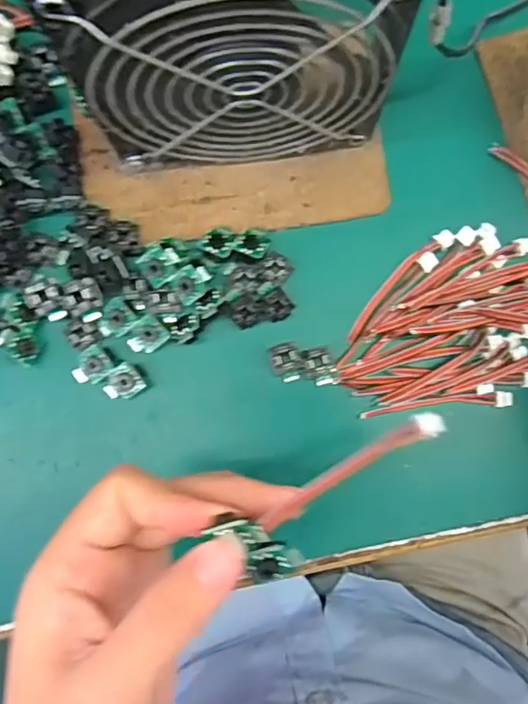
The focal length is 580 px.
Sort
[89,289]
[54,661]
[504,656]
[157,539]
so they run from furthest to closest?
1. [504,656]
2. [89,289]
3. [157,539]
4. [54,661]

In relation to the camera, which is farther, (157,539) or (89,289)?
(89,289)

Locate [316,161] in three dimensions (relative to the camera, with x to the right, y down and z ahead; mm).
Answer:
(28, -93, 295)

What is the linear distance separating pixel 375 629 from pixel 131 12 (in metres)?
0.375

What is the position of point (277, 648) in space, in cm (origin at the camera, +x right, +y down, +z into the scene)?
(1.1, 20.4, 38.5)

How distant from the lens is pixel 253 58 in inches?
8.47

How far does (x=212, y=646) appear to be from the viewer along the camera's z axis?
1.307 ft

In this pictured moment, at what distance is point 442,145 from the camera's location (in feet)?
0.963

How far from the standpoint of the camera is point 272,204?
29.0 centimetres

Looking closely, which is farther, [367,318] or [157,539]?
[367,318]

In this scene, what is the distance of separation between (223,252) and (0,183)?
0.354 ft

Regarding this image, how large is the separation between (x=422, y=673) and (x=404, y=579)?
7.5cm

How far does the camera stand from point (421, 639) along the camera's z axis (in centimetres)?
39.3

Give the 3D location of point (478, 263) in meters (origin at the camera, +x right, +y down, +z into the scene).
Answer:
(0.108, -0.043, 0.282)

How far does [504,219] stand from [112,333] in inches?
7.97

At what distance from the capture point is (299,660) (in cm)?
37.5

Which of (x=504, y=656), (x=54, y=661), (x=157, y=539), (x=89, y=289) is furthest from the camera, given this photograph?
(x=504, y=656)

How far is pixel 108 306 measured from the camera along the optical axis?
0.280 metres

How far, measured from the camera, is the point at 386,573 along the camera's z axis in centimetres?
43.6

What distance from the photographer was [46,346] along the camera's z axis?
0.289 m

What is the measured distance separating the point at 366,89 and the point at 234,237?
87 mm

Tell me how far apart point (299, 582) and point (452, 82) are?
1.139 feet

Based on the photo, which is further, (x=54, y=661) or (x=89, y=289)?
(x=89, y=289)
